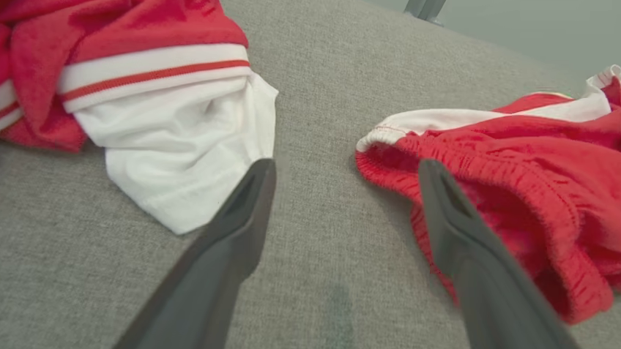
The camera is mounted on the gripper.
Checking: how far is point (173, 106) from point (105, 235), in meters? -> Approx. 0.059 meters
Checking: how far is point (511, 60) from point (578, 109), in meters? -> Approx. 0.132 meters
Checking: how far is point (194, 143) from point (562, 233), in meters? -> Approx. 0.159 meters
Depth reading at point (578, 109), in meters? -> Approx. 0.230 meters
